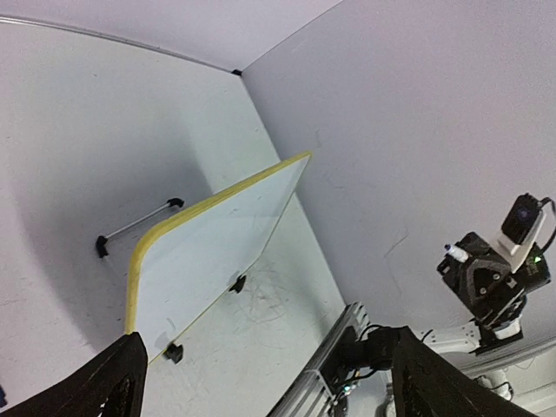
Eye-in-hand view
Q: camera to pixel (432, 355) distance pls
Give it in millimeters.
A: 71 mm
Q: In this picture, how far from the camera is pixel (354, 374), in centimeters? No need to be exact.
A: 57 cm
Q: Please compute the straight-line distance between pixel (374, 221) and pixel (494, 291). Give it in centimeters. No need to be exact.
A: 45 cm
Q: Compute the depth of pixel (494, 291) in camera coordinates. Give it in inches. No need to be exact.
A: 10 in
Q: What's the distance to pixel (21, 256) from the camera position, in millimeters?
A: 225 mm
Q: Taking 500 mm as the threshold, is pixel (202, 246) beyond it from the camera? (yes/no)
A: no
